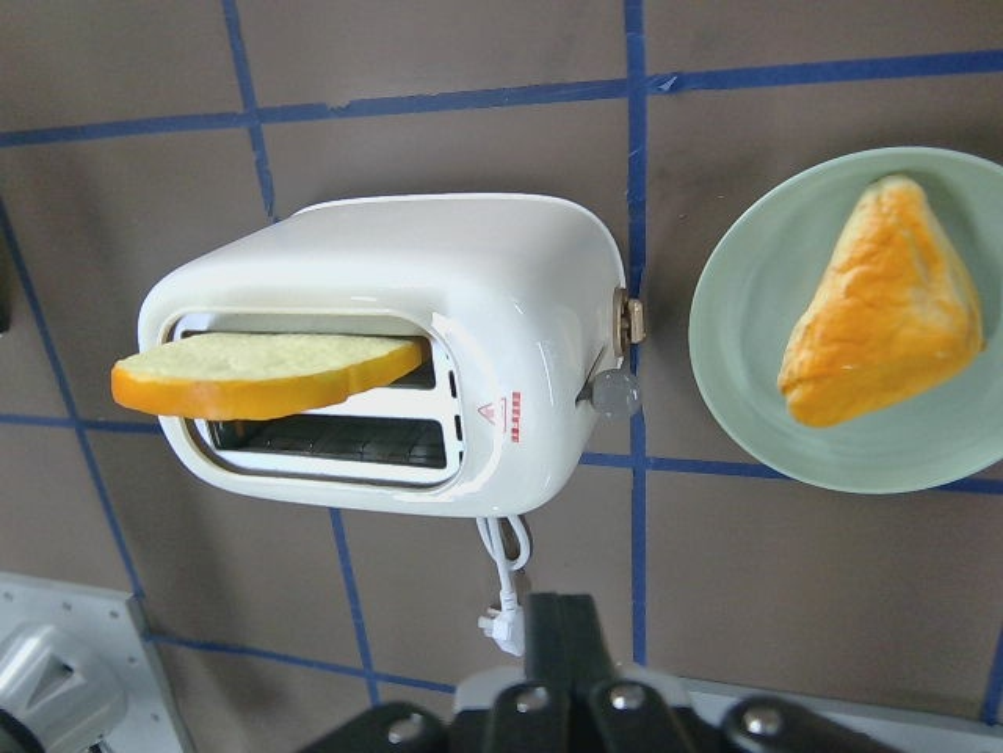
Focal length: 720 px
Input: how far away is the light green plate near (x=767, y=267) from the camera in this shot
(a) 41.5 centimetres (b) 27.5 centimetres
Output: a
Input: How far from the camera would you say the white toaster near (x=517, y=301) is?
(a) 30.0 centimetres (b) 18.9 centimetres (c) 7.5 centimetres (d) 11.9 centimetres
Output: a
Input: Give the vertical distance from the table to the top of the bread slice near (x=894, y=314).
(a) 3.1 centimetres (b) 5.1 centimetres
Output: b
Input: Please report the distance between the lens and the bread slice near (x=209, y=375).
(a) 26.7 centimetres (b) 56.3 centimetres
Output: a
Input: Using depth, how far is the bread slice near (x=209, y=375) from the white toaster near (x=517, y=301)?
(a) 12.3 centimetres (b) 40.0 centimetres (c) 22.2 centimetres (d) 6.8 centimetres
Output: a
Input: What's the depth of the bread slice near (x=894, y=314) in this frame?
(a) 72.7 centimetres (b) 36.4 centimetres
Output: b
